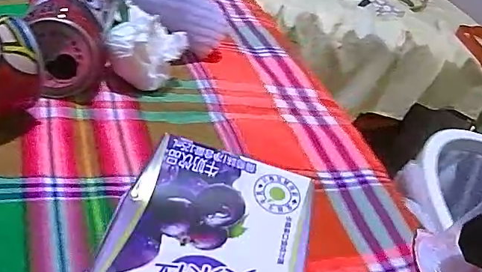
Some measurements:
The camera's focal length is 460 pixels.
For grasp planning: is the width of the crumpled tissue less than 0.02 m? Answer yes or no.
No.

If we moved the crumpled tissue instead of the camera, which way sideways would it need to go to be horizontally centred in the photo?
Right.

